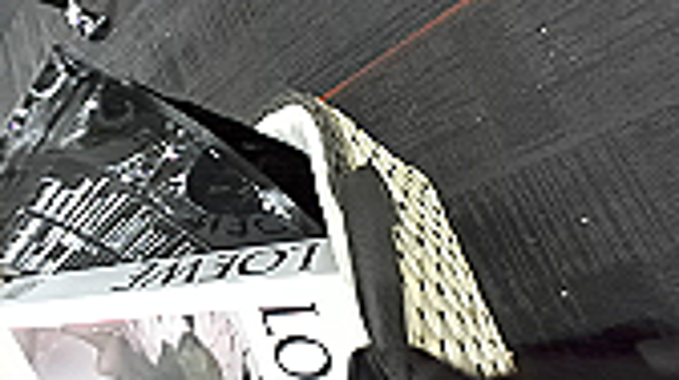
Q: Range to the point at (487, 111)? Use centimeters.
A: 49.7 centimeters
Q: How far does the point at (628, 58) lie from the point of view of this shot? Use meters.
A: 0.415 meters
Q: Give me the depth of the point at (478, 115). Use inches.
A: 19.8 inches
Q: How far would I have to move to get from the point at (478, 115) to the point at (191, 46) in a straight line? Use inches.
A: 25.2 inches
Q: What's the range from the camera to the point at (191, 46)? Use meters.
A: 0.796 meters
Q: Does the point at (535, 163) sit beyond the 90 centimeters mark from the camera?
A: No
